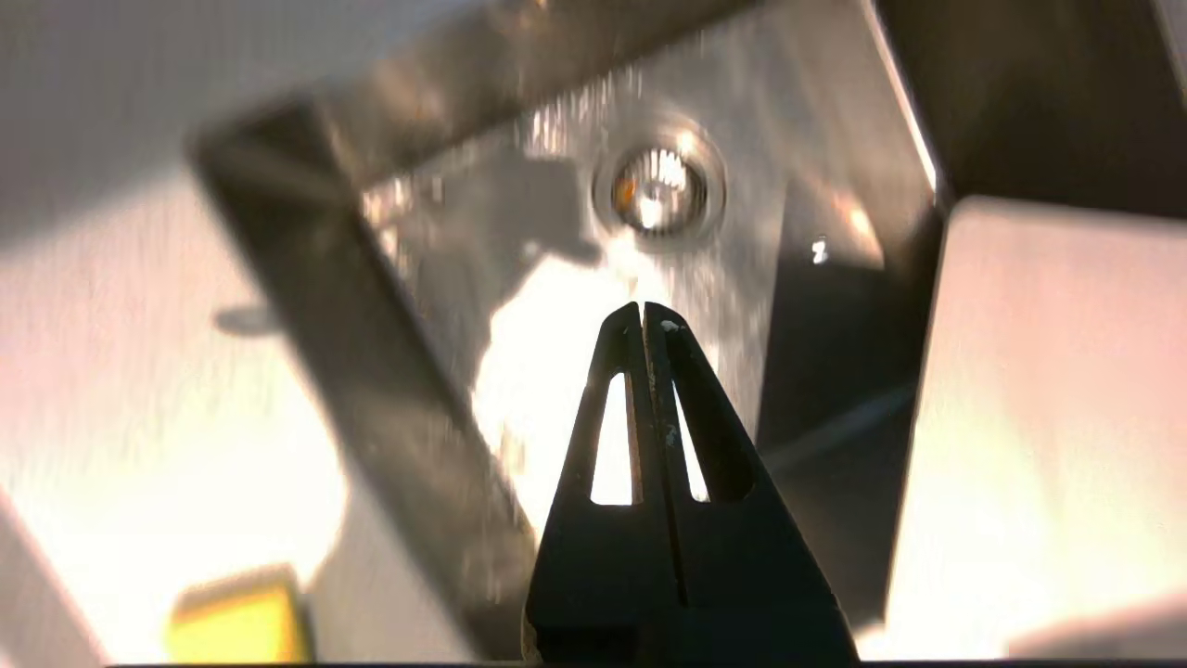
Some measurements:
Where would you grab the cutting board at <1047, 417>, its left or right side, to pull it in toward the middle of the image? left
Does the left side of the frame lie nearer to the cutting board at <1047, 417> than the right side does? no
